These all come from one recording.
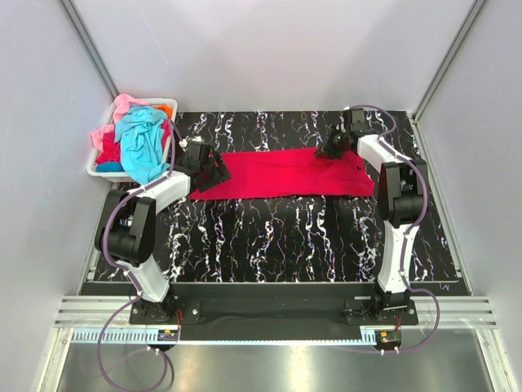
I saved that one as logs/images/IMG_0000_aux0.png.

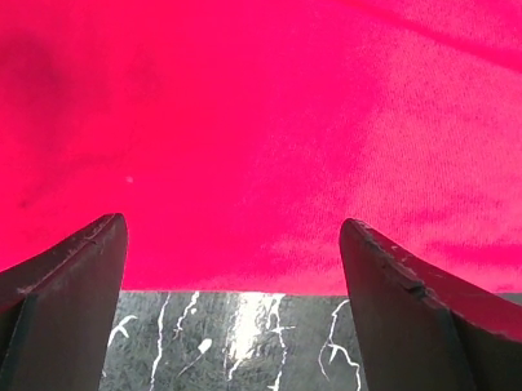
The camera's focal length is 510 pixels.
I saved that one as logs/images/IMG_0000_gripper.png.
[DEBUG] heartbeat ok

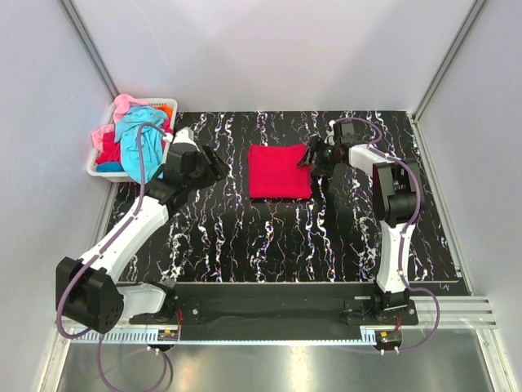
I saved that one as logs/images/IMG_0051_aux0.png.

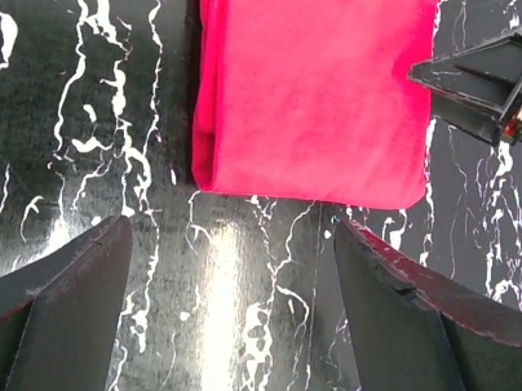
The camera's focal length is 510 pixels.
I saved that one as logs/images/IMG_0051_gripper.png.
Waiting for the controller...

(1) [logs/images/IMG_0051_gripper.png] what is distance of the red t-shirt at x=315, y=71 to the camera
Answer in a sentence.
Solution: It's 37.0 cm away.
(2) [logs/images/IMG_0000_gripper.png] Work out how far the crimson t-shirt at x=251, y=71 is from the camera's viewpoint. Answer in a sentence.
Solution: I'd say 18.7 cm.
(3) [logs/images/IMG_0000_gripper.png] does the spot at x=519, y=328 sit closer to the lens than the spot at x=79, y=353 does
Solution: Yes.
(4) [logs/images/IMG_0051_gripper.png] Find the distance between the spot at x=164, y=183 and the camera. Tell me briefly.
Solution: Around 33.7 cm.
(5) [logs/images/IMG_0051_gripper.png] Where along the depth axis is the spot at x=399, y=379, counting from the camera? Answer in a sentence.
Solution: I'd say 9.7 cm.
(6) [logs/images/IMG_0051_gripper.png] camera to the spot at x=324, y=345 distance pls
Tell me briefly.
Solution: Roughly 41.7 cm.
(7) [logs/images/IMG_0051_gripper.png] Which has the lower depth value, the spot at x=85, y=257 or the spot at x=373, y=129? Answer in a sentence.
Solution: The spot at x=85, y=257 is closest.
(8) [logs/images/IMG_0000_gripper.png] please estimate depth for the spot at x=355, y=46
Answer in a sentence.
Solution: It's about 20.5 cm away.
